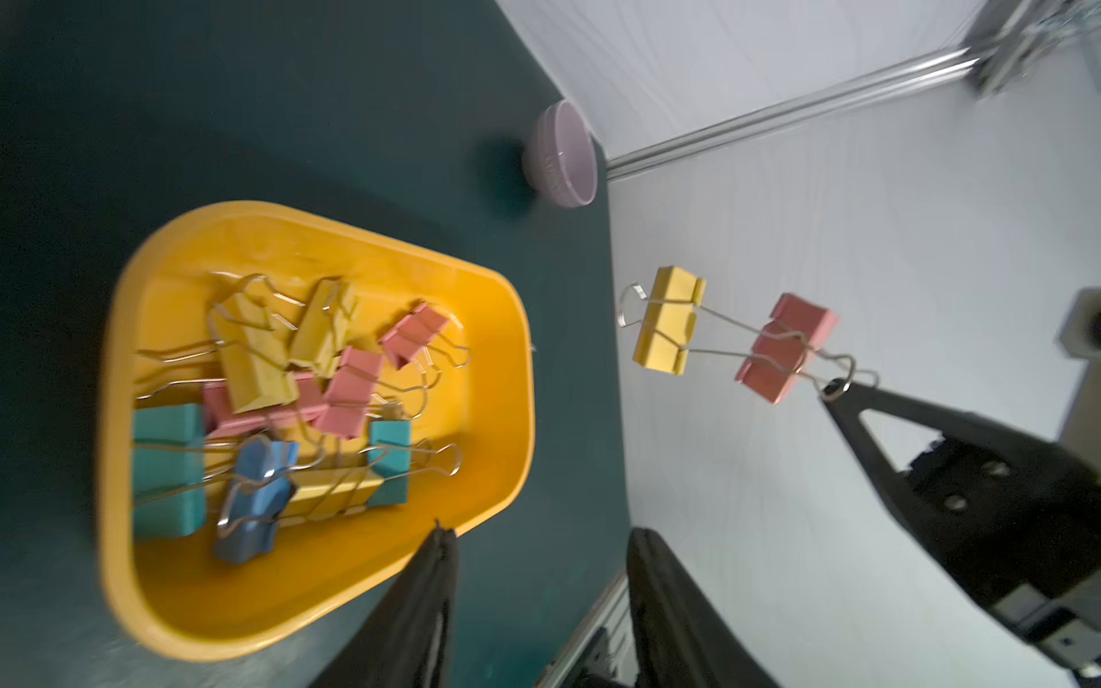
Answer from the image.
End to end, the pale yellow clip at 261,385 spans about 2.1 inches.
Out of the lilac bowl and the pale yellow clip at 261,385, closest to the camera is the pale yellow clip.
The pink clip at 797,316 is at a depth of 7.5 inches.
